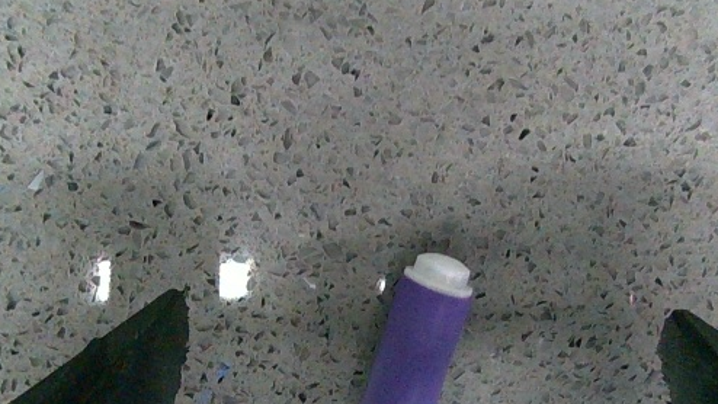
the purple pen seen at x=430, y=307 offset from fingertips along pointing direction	1.1 cm
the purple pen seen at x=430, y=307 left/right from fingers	0.3 cm right
